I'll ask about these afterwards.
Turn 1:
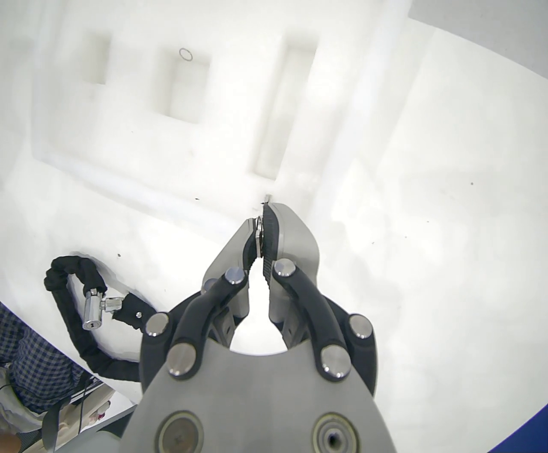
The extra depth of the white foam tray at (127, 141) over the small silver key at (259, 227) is 5.7cm.
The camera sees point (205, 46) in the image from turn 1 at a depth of 14.3cm.
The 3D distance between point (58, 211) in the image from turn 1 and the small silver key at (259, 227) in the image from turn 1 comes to 31.9cm.
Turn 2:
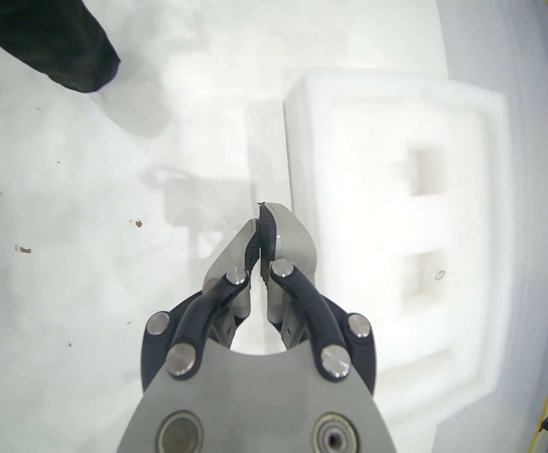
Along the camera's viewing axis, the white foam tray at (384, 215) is 15.5cm out.
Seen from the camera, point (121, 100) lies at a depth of 14.4cm.
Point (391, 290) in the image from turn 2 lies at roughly 16.3cm from the camera.
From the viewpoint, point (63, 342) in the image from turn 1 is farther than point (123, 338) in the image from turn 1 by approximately 5.2cm.
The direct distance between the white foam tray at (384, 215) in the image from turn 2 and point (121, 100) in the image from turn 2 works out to 21.5cm.
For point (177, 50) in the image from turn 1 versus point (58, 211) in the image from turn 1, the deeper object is point (58, 211) in the image from turn 1.
